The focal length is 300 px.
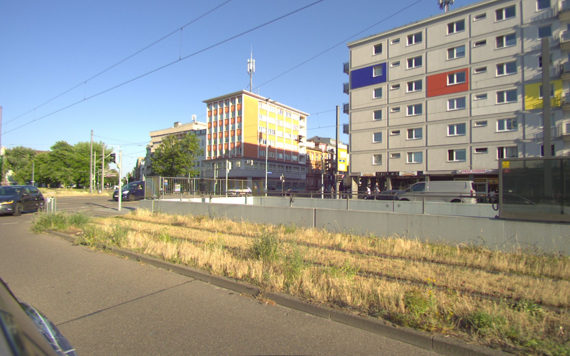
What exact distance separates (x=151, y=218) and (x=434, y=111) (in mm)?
32747

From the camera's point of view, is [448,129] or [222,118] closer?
[448,129]

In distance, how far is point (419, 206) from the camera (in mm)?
14416

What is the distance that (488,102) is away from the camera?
101 feet

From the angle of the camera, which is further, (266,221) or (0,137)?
(0,137)

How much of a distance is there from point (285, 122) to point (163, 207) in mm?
67537

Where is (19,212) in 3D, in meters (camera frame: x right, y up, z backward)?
(-12.66, -1.68, -14.37)

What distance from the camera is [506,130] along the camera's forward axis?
1175 inches

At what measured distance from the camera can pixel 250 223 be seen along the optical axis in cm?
1026

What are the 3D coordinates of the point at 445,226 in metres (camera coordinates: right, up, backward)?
(3.77, -1.10, -6.78)

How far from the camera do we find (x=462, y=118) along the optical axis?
32235 mm

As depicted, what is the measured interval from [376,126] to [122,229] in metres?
34.1

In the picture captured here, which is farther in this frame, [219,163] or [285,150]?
[285,150]

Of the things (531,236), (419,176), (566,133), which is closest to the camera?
(531,236)

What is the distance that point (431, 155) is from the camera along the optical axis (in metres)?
34.0

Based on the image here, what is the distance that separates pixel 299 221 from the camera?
30.2 ft

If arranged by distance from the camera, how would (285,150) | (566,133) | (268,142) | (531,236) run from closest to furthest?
1. (531,236)
2. (566,133)
3. (268,142)
4. (285,150)

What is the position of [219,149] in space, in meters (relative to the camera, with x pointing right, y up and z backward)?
(-14.57, 6.48, -70.66)

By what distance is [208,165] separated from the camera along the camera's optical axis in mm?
73207

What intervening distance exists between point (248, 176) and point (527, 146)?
49.2 metres

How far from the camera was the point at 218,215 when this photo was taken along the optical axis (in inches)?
448

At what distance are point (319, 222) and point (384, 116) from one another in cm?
3232

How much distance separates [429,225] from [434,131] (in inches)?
1219
